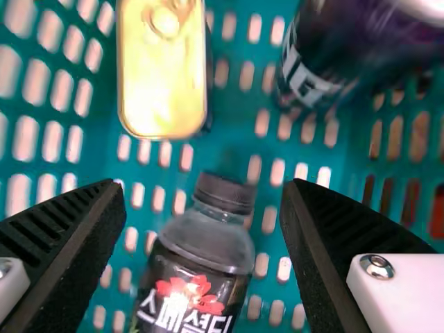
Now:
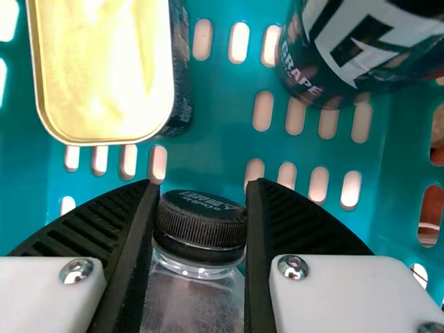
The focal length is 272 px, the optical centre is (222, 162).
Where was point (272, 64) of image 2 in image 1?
[269, 91]
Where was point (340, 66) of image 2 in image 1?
[302, 97]
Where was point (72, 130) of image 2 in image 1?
[139, 127]
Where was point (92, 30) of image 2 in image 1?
[157, 68]
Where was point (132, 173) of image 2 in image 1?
[167, 164]
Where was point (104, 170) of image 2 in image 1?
[146, 160]
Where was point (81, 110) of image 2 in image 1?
[147, 116]
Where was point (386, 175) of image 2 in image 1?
[347, 170]
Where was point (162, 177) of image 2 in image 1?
[188, 167]
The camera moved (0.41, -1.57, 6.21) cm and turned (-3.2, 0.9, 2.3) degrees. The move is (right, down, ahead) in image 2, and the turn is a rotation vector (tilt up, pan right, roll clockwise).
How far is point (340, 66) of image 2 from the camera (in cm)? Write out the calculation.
Match in image 1: (302, 97)
Lens distortion: small
With the camera's turn undone = (302, 97) rotated by (3.2, -0.9, -2.3) degrees = (296, 78)
Disparity in x = 296 - 340 = -44 px
Pixels from centre = 296 - 222 = 74 px
Depth = (focal length * move right - pixels from centre * move ahead) / disparity = (272 * 0.41 - 74 * 6.21) / (-44) = (111.52 - 459.54) / (-44) = -348.02 / (-44) = 7.9 cm
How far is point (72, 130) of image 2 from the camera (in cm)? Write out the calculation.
Match in image 1: (139, 127)
Lens distortion: small
With the camera's turn undone = (139, 127) rotated by (3.2, -0.9, -2.3) degrees = (132, 115)
Disparity in x = 132 - 72 = 60 px
Pixels from centre = 132 - 222 = -90 px
Depth = (focal length * move right - pixels from centre * move ahead) / disparity = (272 * 0.41 - (-90) * 6.21) / 60 = (111.52 - (-558.9)) / 60 = 670.42 / 60 = 11.2 cm
